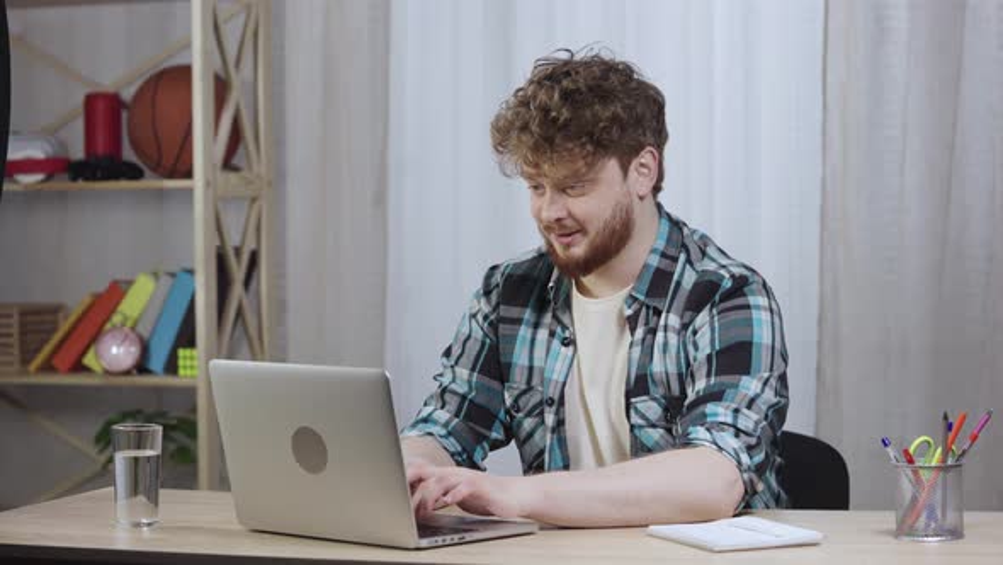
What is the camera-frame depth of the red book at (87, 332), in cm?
354.3
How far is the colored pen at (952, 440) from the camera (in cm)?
172.6
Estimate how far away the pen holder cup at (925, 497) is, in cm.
167.7
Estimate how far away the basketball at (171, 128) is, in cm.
349.0
